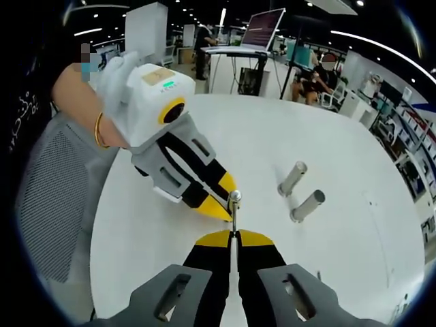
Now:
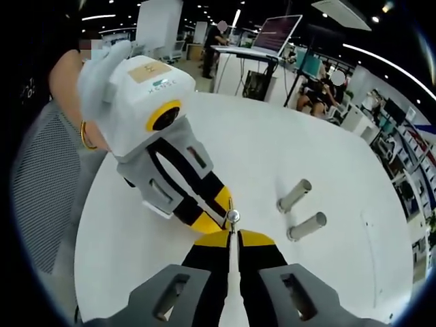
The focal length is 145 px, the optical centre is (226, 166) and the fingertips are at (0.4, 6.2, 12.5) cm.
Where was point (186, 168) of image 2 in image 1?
[191, 157]
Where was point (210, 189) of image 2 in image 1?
[214, 175]
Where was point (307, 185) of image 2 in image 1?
[303, 166]
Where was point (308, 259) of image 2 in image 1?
[312, 239]
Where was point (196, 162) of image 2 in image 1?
[200, 151]
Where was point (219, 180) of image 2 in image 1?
[221, 167]
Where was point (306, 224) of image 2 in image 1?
[307, 203]
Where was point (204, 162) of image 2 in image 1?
[208, 151]
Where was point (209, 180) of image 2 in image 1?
[213, 166]
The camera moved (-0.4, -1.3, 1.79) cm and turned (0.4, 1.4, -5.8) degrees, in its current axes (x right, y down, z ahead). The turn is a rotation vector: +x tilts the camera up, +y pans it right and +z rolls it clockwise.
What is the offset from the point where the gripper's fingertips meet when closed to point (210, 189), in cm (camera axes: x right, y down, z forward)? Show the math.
In image 1: (214, 175)
Lens distortion: small
Corrected for the turn = (214, 175) rotated by (-0.4, -1.4, 5.8) degrees = (210, 175)
Parallax in y = 175 − 189 = -14 px
Pixels from centre = 175 − 166 = 9 px
Depth = (focal length × move down − pixels from centre × move ahead) / parallax = (145 × (-1.3) − 9 × 1.79) / (-14) = (-188.5 − 16.11) / (-14) = -204.61 / (-14) = 14.6 cm
Right of the camera = (x − centre x) × depth / focal length = (210 − 226) × 14.6 / 145 = -1.6 cm
Down from the camera = (y − centre y) × depth / focal length = (189 − 166) × 14.6 / 145 = 2.3 cm
From the fingertips = (right, down, depth) − fingertips = (-1.6, 2.3, 14.6) − (0.4, 6.2, 12.5) = (-2.0, -3.9, 2.1) cm
Would closing now pinch that exact spot? no
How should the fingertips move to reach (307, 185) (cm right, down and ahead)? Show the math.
In image 1: (303, 166)
Lens distortion: too large to triangulate
Depth ≈ 16.4 cm
Right of the camera ≈ 10.3 cm
Down from the camera ≈ 2.5 cm
From the fingertips = (right, down, depth) − fingertips = (10.3, 2.5, 16.4) − (0.4, 6.2, 12.5) = (9.9, -3.7, 3.9) cm
Would closing now pinch that exact spot? no
